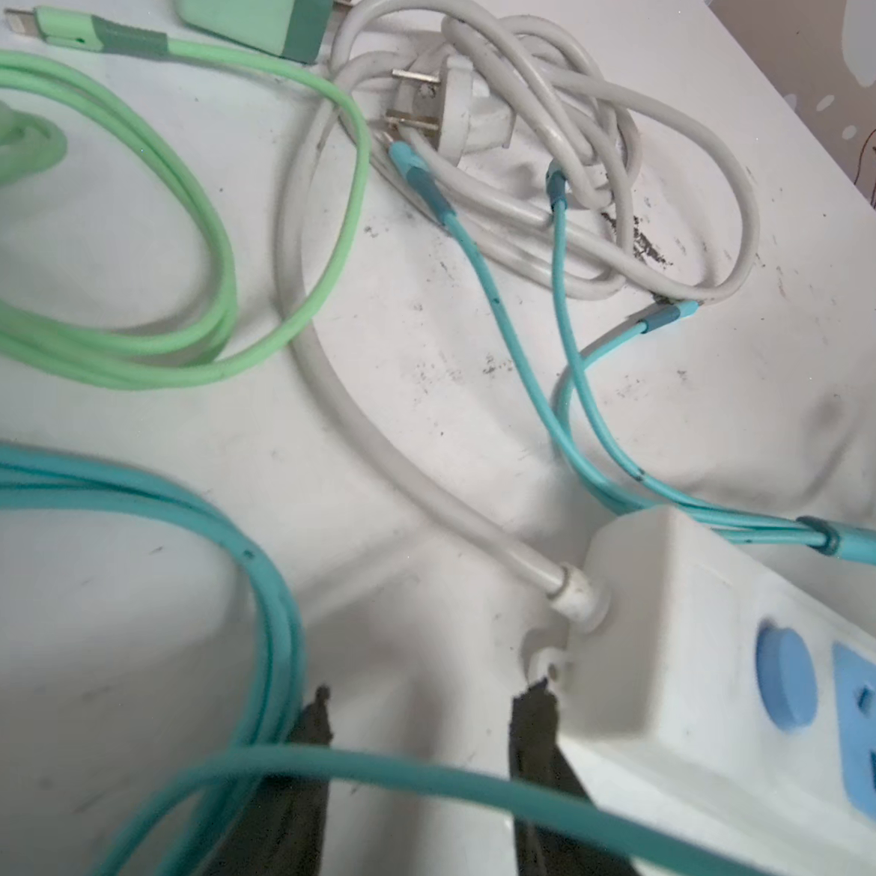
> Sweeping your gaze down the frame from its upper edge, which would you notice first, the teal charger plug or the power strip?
the teal charger plug
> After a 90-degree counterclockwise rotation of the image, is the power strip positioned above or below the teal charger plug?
above
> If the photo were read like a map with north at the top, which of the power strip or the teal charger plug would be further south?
the power strip
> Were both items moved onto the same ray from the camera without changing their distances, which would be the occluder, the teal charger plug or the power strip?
the power strip
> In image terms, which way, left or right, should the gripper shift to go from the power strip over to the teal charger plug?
left
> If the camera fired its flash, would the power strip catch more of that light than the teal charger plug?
yes
